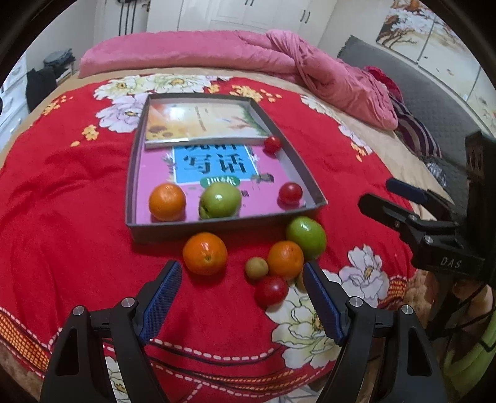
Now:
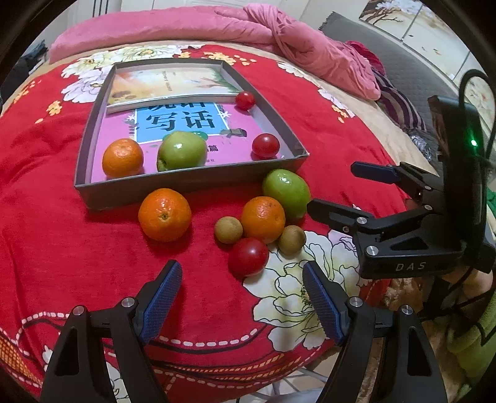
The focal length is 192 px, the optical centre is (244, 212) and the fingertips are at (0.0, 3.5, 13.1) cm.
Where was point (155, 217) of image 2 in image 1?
[200, 258]
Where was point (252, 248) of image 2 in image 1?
[274, 283]
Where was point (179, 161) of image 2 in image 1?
[219, 211]
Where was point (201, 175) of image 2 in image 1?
[236, 223]
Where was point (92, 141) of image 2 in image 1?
[135, 177]
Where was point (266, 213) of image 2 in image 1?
[288, 256]
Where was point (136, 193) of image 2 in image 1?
[180, 234]
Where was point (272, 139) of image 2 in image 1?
[296, 188]
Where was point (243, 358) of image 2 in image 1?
[259, 371]
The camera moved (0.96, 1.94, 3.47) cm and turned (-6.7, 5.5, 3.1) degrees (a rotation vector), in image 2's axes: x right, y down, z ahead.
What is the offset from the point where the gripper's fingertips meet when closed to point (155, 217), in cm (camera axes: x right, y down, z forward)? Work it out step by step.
In image 1: (200, 258)
Lens distortion: too large to triangulate
Depth ≈ 12.0 cm
Right of the camera ≈ -6.0 cm
Down from the camera ≈ 0.4 cm
From the fingertips = (right, down, depth) − fingertips = (-6.0, 0.4, 12.0) − (0.0, 3.5, 13.1) = (-6.0, -3.1, -1.1) cm
Between the fingers? no
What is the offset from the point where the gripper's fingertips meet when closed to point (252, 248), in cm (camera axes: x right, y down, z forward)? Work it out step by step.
In image 1: (274, 283)
Lens distortion: too large to triangulate
Depth ≈ 14.2 cm
Right of the camera = (x − centre x) × depth ÷ focal length = (252 − 244) × 14.2 ÷ 192 = 0.6 cm
Down from the camera = (y − centre y) × depth ÷ focal length = (248 − 212) × 14.2 ÷ 192 = 2.7 cm
From the fingertips = (right, down, depth) − fingertips = (0.6, 2.7, 14.2) − (0.0, 3.5, 13.1) = (0.6, -0.8, 1.1) cm
Between the fingers? maybe
